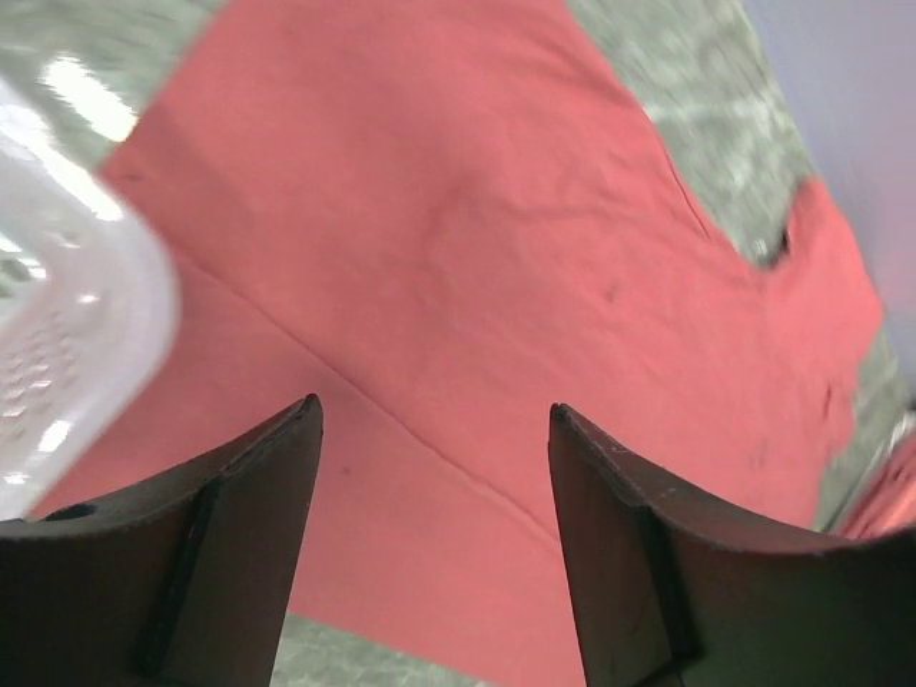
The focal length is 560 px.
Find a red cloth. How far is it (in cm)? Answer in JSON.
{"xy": [427, 221], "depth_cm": 31.3}
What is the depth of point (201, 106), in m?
0.25
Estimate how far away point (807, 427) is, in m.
0.54
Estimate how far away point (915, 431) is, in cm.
59.7
